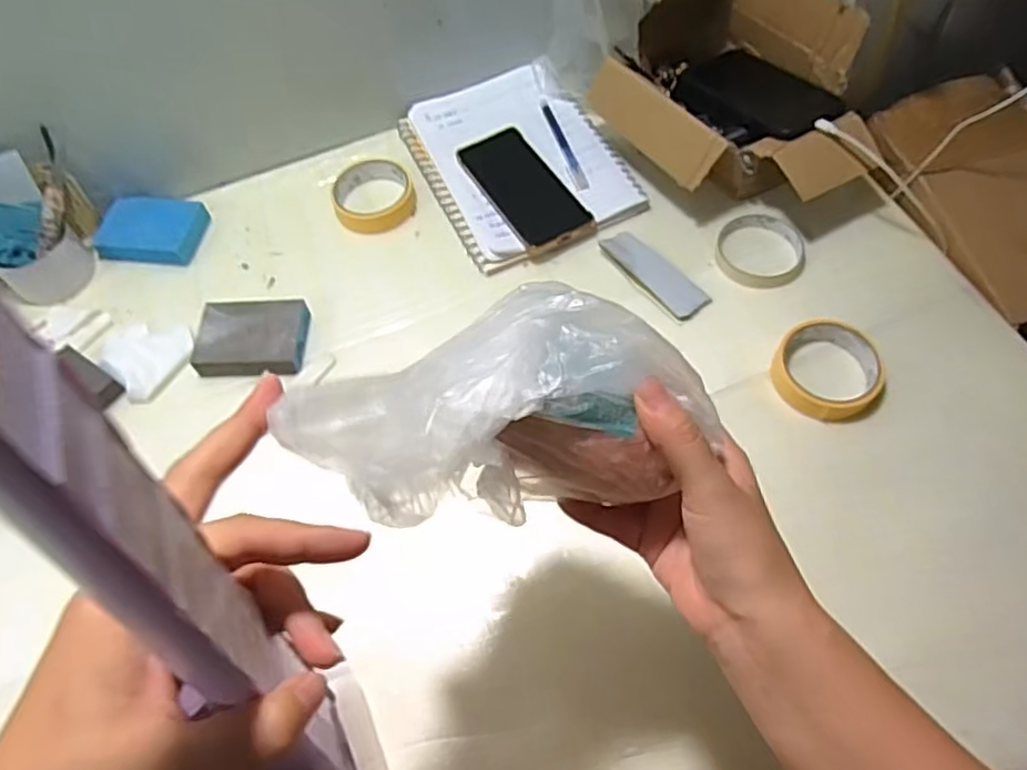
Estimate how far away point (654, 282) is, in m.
0.686
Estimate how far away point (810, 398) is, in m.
0.597
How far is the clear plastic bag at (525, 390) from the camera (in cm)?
30.7
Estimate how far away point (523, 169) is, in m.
0.762
